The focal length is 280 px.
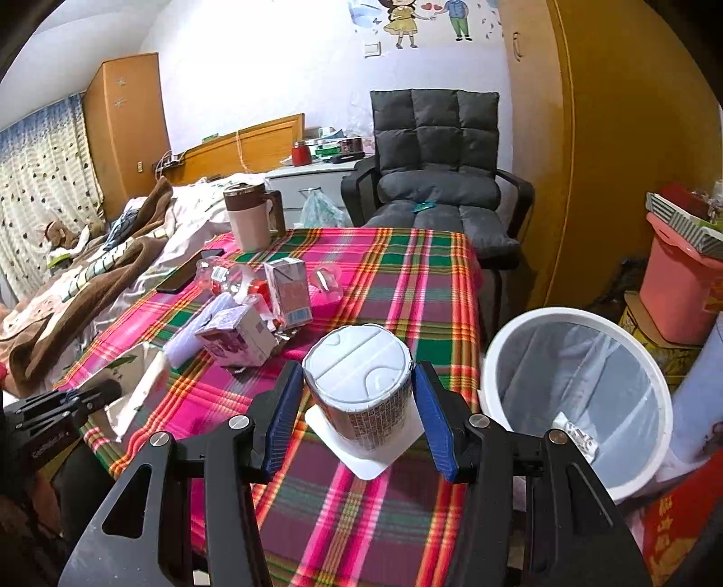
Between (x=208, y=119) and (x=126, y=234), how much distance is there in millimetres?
1026

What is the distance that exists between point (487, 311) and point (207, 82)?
219.4cm

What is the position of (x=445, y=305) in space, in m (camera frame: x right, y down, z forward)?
(0.111, 0.008, 0.323)

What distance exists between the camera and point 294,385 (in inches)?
4.10

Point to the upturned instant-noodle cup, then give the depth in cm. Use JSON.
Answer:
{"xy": [357, 389], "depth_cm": 11.0}

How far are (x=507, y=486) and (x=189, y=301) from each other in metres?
0.47

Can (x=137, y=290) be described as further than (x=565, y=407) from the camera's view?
Yes

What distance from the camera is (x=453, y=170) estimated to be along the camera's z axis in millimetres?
811

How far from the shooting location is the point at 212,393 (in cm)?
24.7

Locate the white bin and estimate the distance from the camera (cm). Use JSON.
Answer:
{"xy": [574, 398], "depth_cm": 28.3}

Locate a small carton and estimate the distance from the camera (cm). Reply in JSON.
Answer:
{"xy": [289, 294], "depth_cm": 29.2}

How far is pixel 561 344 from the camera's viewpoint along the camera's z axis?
0.933 feet

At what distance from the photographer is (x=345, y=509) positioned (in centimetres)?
15.1

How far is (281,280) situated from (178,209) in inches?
54.33

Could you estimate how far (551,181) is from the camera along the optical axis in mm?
477

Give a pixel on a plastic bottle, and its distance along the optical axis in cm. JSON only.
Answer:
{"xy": [226, 278], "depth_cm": 34.6}

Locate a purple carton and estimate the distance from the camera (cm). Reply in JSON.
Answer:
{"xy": [240, 337], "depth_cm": 23.6}

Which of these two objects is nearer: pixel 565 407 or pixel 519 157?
pixel 565 407

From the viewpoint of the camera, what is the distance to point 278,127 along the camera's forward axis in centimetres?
127.4

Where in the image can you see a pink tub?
(678, 289)

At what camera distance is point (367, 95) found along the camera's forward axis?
1.08 metres

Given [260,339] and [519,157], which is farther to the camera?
[519,157]

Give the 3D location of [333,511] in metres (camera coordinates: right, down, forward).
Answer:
(-0.014, 0.147, 0.150)
